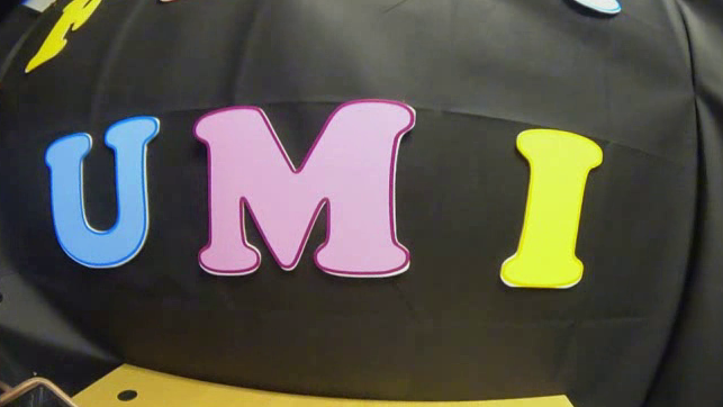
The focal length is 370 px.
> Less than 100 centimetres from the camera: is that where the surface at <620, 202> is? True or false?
true
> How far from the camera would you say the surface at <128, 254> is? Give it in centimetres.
around 60 centimetres
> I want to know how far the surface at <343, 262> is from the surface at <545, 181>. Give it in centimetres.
around 37 centimetres
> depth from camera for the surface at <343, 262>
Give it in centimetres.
around 57 centimetres
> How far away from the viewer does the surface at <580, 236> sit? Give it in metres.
around 0.54 metres
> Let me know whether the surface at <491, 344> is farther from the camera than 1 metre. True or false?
false
